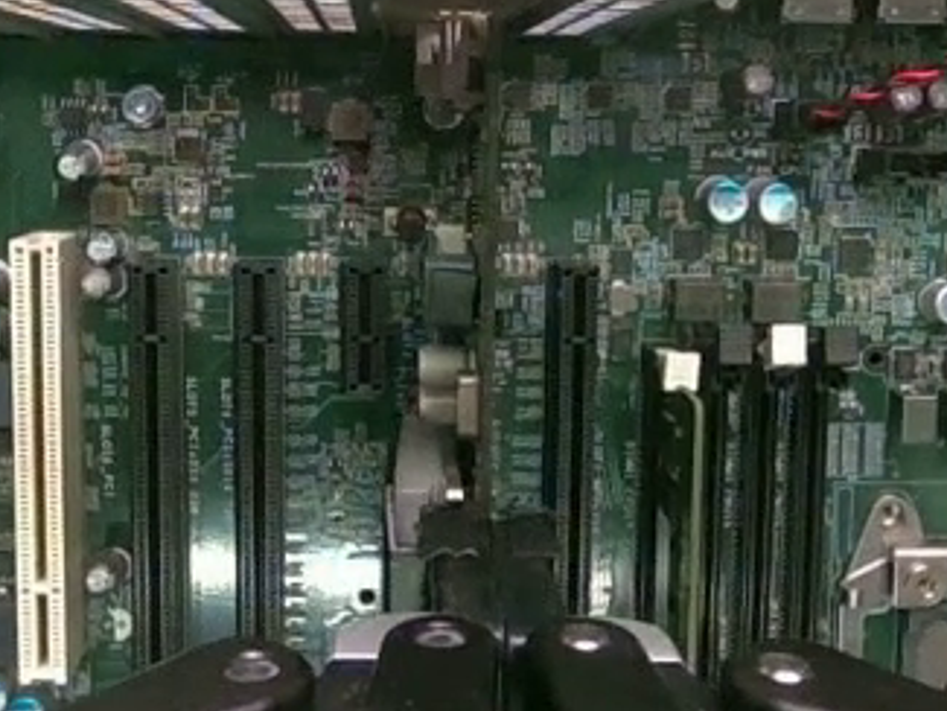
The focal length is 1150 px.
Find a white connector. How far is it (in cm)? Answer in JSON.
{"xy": [48, 257], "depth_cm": 21.2}
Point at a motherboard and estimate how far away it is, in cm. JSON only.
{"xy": [875, 377], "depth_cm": 23.1}
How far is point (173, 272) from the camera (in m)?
0.224
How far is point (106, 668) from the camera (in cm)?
22.8
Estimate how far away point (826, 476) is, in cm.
23.1
